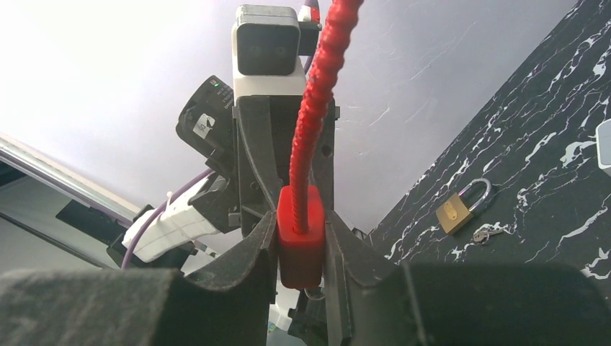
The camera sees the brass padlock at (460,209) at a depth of 493 mm.
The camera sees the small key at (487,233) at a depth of 439 mm.
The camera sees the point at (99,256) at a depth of 2792 mm.
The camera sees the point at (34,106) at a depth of 712 mm.
